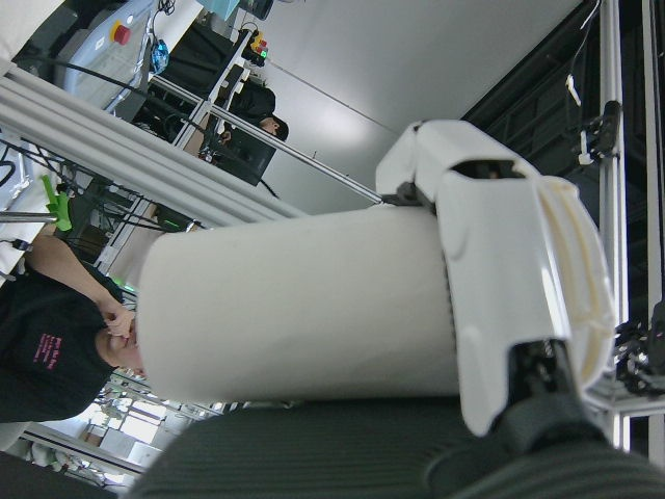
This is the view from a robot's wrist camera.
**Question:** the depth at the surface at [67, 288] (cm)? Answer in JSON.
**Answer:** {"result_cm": 141}

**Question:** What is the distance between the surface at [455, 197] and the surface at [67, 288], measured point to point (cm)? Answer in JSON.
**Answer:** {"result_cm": 155}

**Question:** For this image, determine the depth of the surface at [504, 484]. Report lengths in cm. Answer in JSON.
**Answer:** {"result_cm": 7}

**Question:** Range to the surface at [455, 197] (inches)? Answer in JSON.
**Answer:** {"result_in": 4}

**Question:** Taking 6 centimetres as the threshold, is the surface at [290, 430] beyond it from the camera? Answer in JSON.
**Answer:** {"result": true}

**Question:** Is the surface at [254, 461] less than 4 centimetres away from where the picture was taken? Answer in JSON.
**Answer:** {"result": false}

